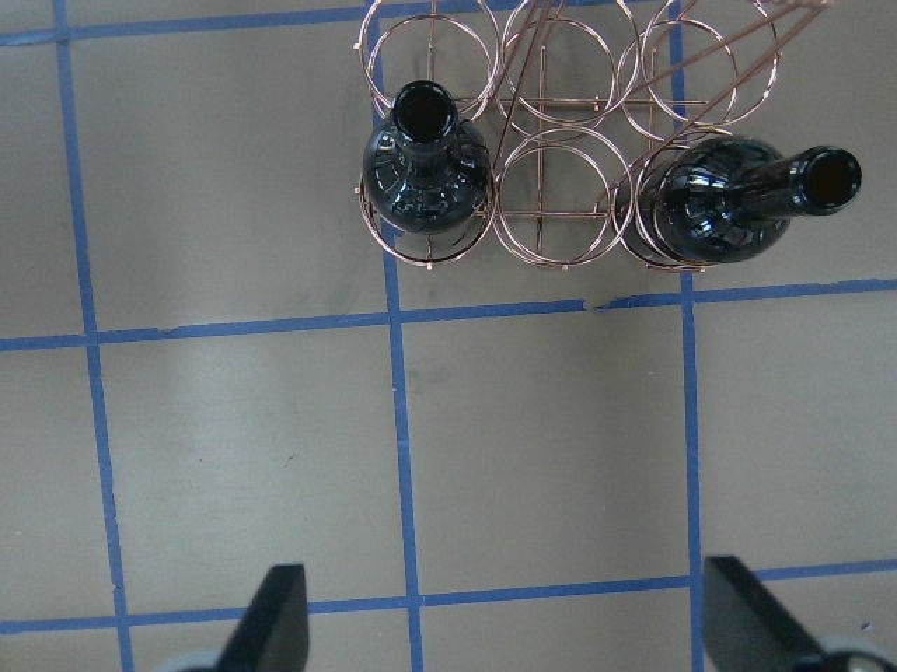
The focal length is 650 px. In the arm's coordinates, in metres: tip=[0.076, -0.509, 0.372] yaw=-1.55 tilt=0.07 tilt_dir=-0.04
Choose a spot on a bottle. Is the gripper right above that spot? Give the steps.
Bottle: pixel (425, 167)
Spot straight below the gripper: (466, 396)
Error right in the picture: about -0.023 m
Error up in the picture: about 0.136 m
Picture right, in the arm's axes = (cos(yaw), sin(yaw)) = (cos(-1.55), sin(-1.55)) = (0.021, -1.000)
Picture up, in the arm's axes = (-sin(yaw), cos(yaw)) = (1.000, 0.021)
Move = error right * picture right + error up * picture up = -0.023 * (0.021, -1.000) + 0.136 * (1.000, 0.021) = (0.136, 0.026) m
Target = tip + move = (0.076, -0.509) + (0.136, 0.026) = (0.212, -0.483) m
Length of the move = sqrt(0.136^2 + 0.026^2) = 0.138 m
Lined up (within 0.02 m)? 0.138 >= 0.02, so no
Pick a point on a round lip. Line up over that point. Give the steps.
Round lip: pixel (418, 94)
Spot straight below the gripper: (466, 396)
Error right in the picture: about -0.024 m
Error up in the picture: about 0.155 m
Picture right, in the arm's axes = (cos(yaw), sin(yaw)) = (cos(-1.55), sin(-1.55)) = (0.021, -1.000)
Picture up, in the arm's axes = (-sin(yaw), cos(yaw)) = (1.000, 0.021)
Move = error right * picture right + error up * picture up = -0.024 * (0.021, -1.000) + 0.155 * (1.000, 0.021) = (0.154, 0.027) m
Target = tip + move = (0.076, -0.509) + (0.154, 0.027) = (0.230, -0.482) m
Length of the move = sqrt(0.154^2 + 0.027^2) = 0.156 m
Already lined up (within 0.02 m)? 0.156 >= 0.02, so no
